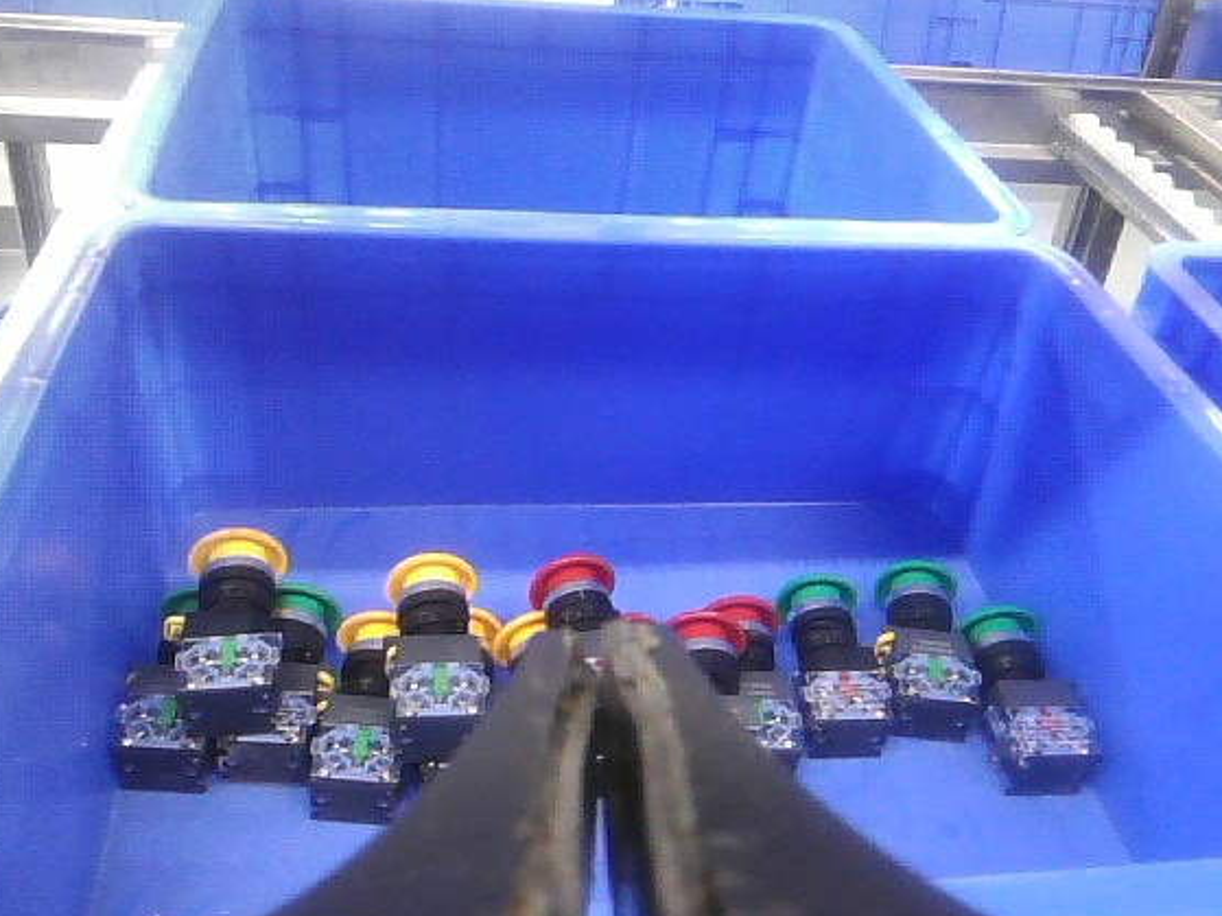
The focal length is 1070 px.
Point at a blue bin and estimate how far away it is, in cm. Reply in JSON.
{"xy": [313, 97], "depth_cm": 73.4}
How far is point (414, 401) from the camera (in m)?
0.51
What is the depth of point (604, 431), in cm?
53.6
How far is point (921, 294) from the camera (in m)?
0.51
